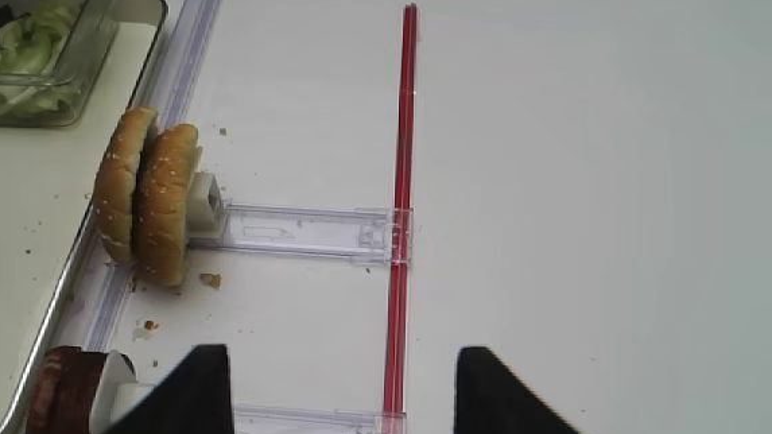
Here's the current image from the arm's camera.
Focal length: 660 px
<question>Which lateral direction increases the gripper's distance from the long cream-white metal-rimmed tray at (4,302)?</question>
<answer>right</answer>
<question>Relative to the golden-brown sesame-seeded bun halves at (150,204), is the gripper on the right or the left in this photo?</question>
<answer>right</answer>
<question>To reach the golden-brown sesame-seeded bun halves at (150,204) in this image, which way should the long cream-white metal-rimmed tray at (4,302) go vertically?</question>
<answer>up</answer>
